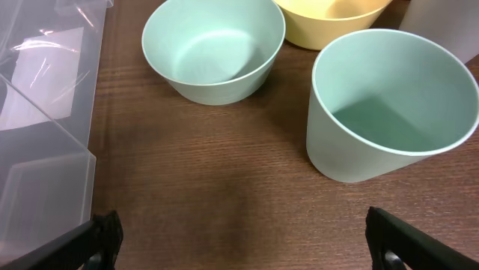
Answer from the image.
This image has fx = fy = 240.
Is the container at [42, 147] inside 4 inches of the manipulator's finger tips? Reply YES or NO.
NO

What is the distance that the fingertips are from the green cup at [212, 40]? In inches, please.
8.2 inches

